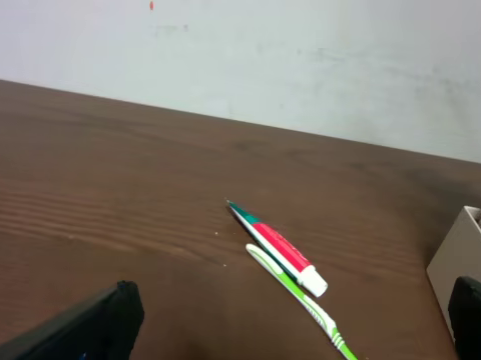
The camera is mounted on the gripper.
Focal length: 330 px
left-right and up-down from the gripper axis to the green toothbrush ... 3.1 centimetres to the right; 15.6 centimetres down
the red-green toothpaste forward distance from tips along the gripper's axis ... 18.4 centimetres
